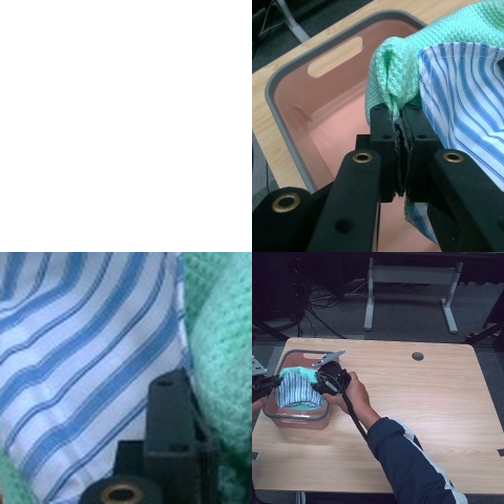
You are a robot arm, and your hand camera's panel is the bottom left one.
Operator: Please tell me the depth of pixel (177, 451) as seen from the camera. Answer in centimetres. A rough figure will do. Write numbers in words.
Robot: seven centimetres
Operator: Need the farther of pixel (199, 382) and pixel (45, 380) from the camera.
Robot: pixel (45, 380)
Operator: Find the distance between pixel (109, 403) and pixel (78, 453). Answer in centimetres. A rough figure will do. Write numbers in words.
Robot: one centimetre
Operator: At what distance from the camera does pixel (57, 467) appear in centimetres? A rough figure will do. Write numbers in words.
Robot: ten centimetres
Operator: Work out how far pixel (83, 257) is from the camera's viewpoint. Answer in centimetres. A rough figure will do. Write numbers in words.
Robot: twelve centimetres
